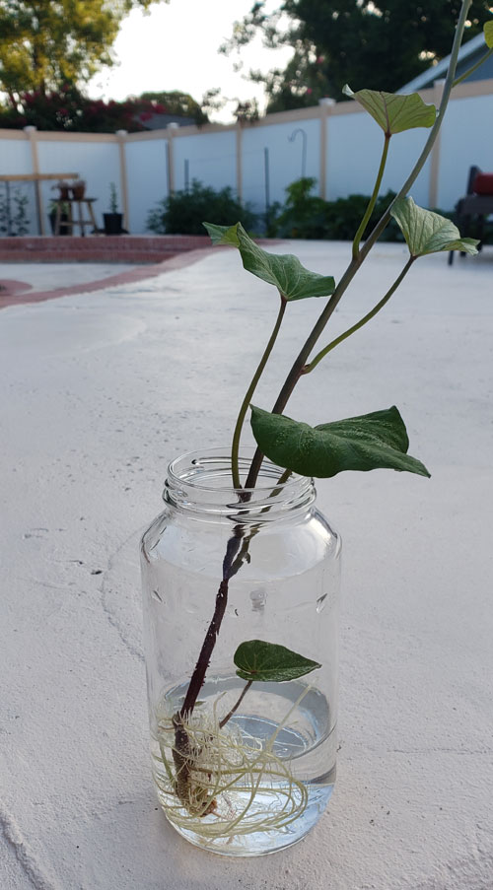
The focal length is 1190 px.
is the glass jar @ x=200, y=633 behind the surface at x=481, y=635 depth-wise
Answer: no
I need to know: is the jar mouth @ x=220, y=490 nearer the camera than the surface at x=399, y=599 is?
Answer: yes
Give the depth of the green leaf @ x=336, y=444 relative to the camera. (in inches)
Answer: ~17.4 in
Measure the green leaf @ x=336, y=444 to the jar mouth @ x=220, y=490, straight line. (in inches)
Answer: ~3.0 in
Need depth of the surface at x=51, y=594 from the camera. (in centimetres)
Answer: ~77.9 cm
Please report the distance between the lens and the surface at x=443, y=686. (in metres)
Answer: ~0.663 m
